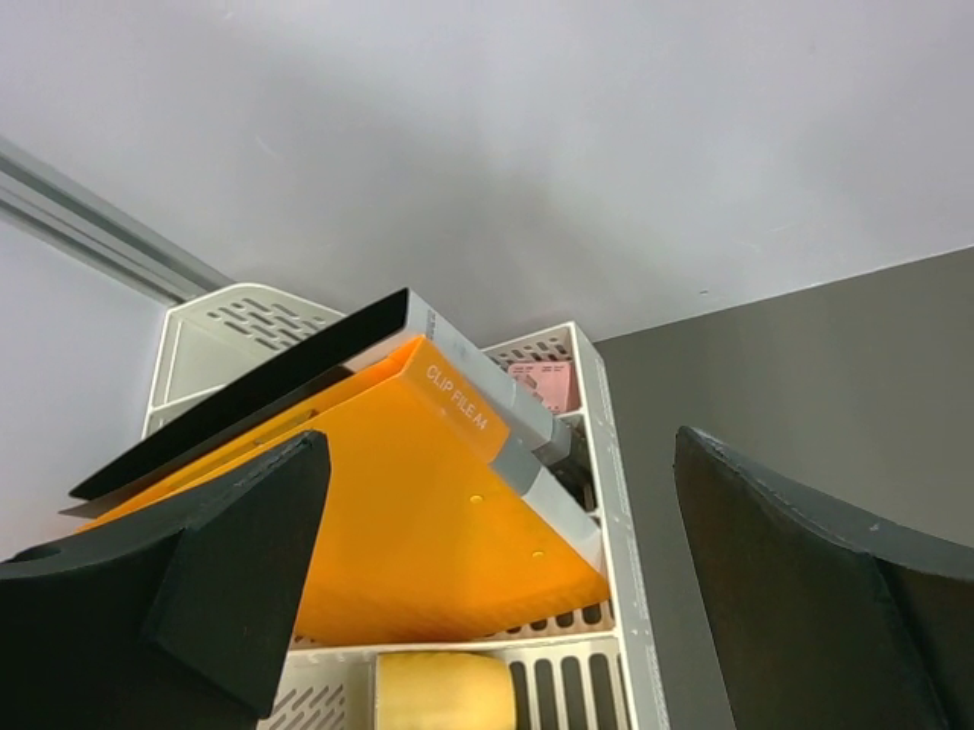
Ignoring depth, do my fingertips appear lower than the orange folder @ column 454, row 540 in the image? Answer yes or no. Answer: No.
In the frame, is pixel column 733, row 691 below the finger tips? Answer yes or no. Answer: Yes.
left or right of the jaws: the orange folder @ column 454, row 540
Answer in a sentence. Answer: From the hand's current position, the orange folder @ column 454, row 540 is to the left.
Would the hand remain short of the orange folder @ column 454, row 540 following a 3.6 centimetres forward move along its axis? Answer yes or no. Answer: Yes.
